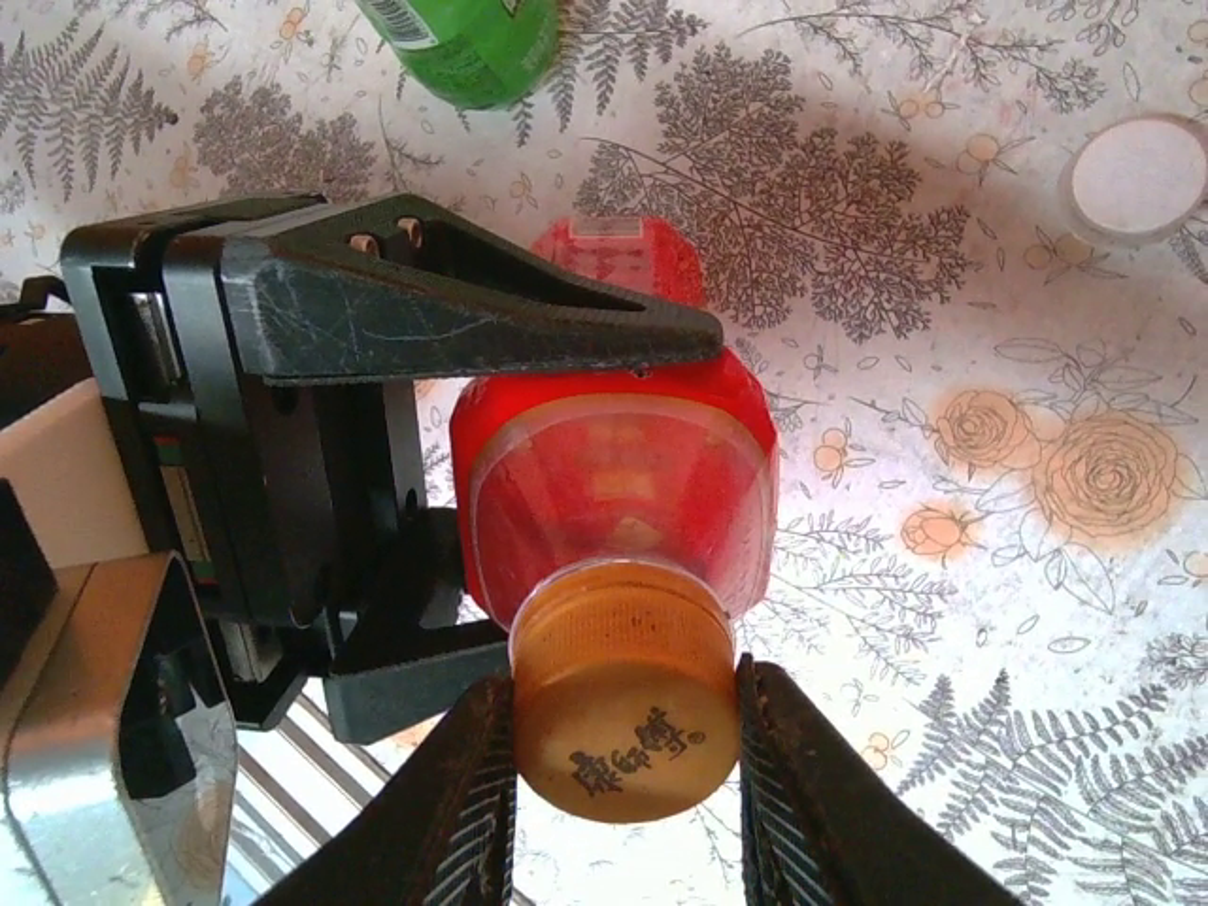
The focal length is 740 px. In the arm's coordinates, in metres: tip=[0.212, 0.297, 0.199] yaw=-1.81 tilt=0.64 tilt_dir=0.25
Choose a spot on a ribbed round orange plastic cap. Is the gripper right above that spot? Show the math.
Ribbed round orange plastic cap: at (629, 725)
Where the gripper would land: (622, 705)
Offset right in the picture ≈ 0.004 m
Offset up in the picture ≈ 0.000 m
Picture right, in the arm's axes = (cos(yaw), sin(yaw)) = (cos(-1.81), sin(-1.81)) = (-0.237, -0.972)
Picture up, in the arm's axes = (-sin(yaw), cos(yaw)) = (0.972, -0.237)
Move = offset right × picture right + offset up × picture up = 0.004 × (-0.237, -0.972) + 0.000 × (0.972, -0.237) = (-0.001, -0.004) m
Target = tip + move = (0.212, 0.297) + (-0.001, -0.004) = (0.211, 0.293) m
Distance to move = √((-0.001)² + (-0.004)²) = 0.004 m
Lined up (within 0.02 m)? 0.004 < 0.02, so yes
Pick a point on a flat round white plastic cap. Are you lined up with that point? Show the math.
Flat round white plastic cap: at (1137, 172)
Where the gripper would land: (622, 705)
Offset right in the picture ≈ 0.119 m
Offset up in the picture ≈ 0.136 m
Picture right, in the arm's axes = (cos(yaw), sin(yaw)) = (cos(-1.81), sin(-1.81)) = (-0.237, -0.972)
Picture up, in the arm's axes = (-sin(yaw), cos(yaw)) = (0.972, -0.237)
Move = offset right × picture right + offset up × picture up = 0.119 × (-0.237, -0.972) + 0.136 × (0.972, -0.237) = (0.104, -0.148) m
Target = tip + move = (0.212, 0.297) + (0.104, -0.148) = (0.316, 0.149) m
Distance to move = √(0.104² + (-0.148)²) = 0.181 m
Lined up (within 0.02 m)? 0.181 ≥ 0.02, so no
